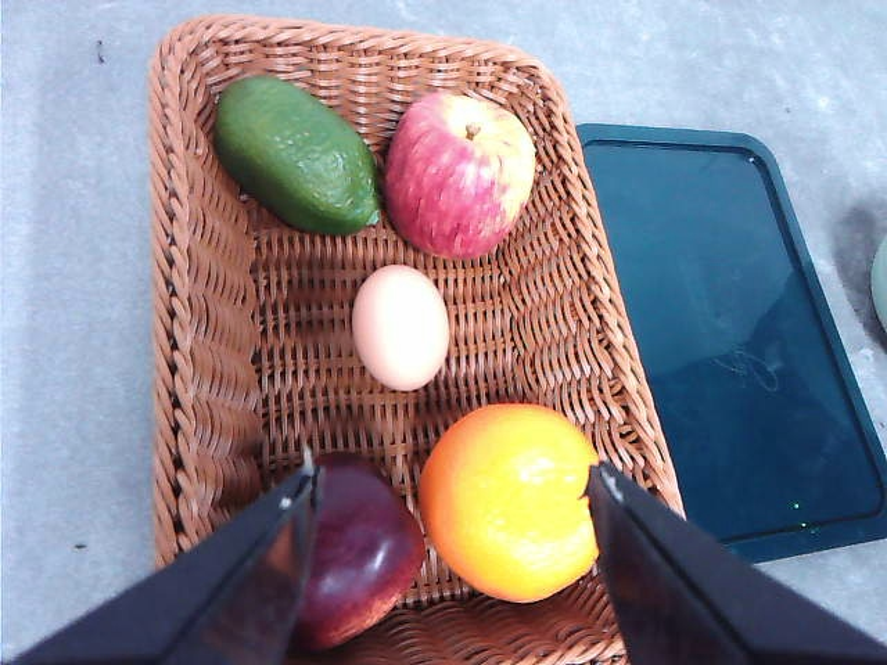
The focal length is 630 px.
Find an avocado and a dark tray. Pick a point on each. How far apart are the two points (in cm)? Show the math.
Avocado: at (294, 154), depth ≈ 27.6 cm
Dark tray: at (721, 334), depth ≈ 38.1 cm
Gap across the image ≈ 24.3 cm
Depth gap = 38.1 − 27.6 = 10.5 cm
Straight-line distance = √(gap across the image² + depth gap²) = √(24.3² + 10.5²) = 26.5 cm
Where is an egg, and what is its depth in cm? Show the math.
Pixel: (399, 329)
Opposite edges: (401, 265), (401, 391)
Span in pixels = 391 − 265 = 126 px
Physical span ≈ 5.8 cm
Distance = focal length × physical span ÷ span in pixels = 630 × 5.8 ÷ 126 = 29.0 cm
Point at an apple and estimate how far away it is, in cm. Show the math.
Pixel: (458, 172)
Opposite edges: (424, 249), (490, 101)
Span in pixels = √((490 − 424)² + (249 − 101)²) = 162 px
Physical span ≈ 7.7 cm
Distance = focal length × physical span ÷ span in pixels = 630 × 7.7 ÷ 162 = 29.9 cm
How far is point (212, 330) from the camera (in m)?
0.25
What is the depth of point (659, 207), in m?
0.40
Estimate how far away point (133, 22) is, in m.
0.35
